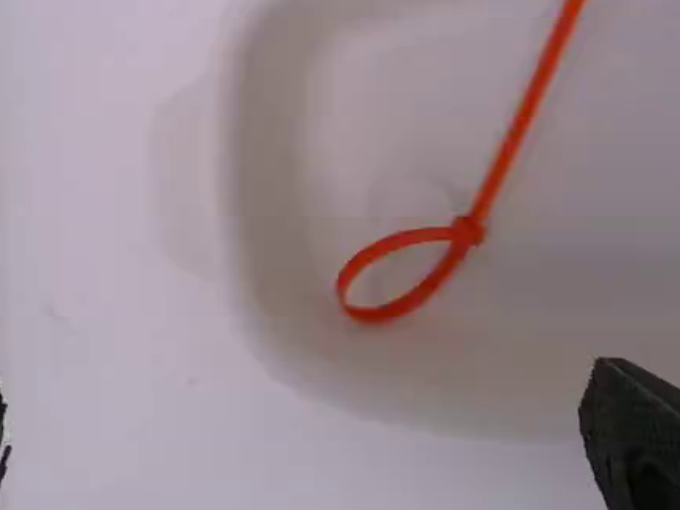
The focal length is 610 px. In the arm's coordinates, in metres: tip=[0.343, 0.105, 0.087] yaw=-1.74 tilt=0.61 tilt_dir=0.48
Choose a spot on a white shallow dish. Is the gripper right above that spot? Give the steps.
White shallow dish: at (387, 50)
Spot straight below the gripper: (435, 283)
Gap right in the image ~ -0.015 m
Gap up in the image ~ 0.080 m
Image right, in the arm's axes = (cos(yaw), sin(yaw)) = (cos(-1.74), sin(-1.74)) = (-0.168, -0.986)
Image up, in the arm's axes = (-sin(yaw), cos(yaw)) = (0.986, -0.168)
Move = gap right * image right + gap up * image up = -0.015 * (-0.168, -0.986) + 0.080 * (0.986, -0.168) = (0.081, 0.001) m
Goal = tip + move = (0.343, 0.105) + (0.081, 0.001) = (0.424, 0.106) m
Distance to move = sqrt(0.081**2 + 0.001**2) = 0.081 m
Lined up (within 0.02 m)? 0.081 >= 0.02, so no
